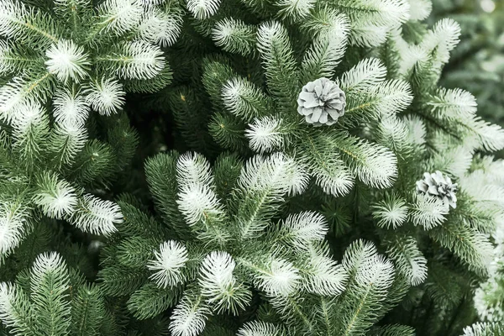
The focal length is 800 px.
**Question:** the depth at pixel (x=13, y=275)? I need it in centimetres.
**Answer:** about 95.1cm

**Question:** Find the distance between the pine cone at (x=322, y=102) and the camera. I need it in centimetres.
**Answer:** about 91.6cm

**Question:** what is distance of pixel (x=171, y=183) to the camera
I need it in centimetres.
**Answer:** about 93.9cm

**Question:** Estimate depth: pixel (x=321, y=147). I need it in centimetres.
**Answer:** about 94.3cm

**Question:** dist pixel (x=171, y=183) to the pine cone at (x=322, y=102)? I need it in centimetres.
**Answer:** about 19.8cm

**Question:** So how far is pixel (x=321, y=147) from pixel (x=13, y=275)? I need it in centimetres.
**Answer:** about 39.4cm

